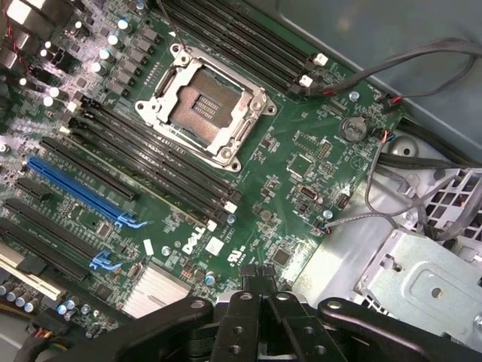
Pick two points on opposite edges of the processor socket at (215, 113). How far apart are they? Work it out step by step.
Physical span ≈ 8.6 cm
Edge pixels: (160, 80), (249, 134)
Span in the image = √((249 - 160)² + (134 - 80)²) = 104 px
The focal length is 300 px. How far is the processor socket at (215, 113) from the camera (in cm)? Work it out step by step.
Depth = focal length × physical span / span in the image = 300 × 8.6 / 104 = 24.8 cm
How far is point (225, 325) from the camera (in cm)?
8.5
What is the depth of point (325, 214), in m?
0.252
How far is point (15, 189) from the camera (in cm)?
25.5
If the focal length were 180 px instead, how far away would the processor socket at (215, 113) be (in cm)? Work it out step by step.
Depth = focal length × physical span / span in the image = 180 × 8.6 / 104 = 14.9 cm
